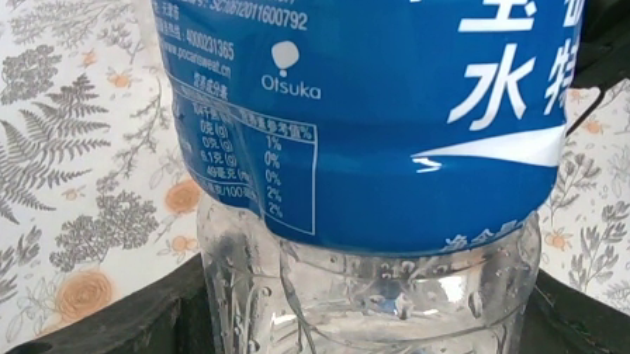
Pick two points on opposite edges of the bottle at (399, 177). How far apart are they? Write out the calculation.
Physical size ≈ 5.3 cm
Opposite edges: (194, 177), (554, 177)
Apparent size = 554 − 194 = 360 px
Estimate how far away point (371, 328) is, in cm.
8.6
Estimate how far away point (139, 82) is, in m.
0.520
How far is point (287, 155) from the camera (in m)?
0.068
